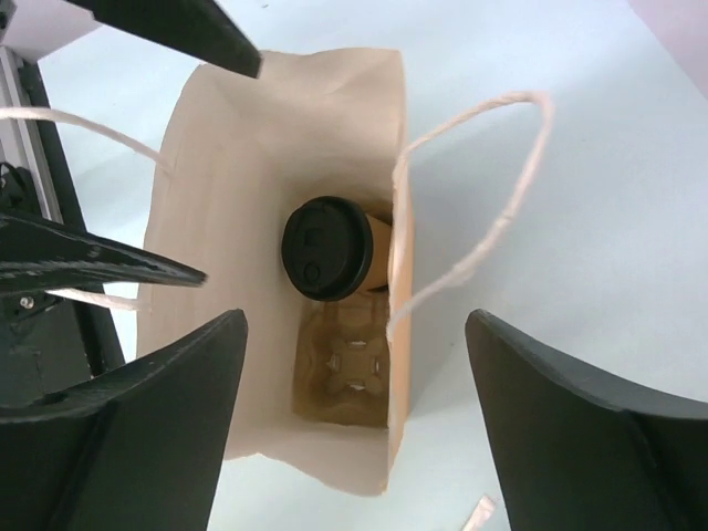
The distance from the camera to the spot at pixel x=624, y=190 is 0.45 meters.
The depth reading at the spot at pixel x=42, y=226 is 0.12 meters.
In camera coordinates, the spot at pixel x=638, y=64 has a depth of 0.48 meters.
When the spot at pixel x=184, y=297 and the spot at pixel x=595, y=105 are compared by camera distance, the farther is the spot at pixel x=595, y=105.
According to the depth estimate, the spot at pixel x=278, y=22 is 0.56 meters from the camera.
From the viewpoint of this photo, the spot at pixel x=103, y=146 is 0.57 meters away.
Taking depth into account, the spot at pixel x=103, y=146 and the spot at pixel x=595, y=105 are 0.61 meters apart.
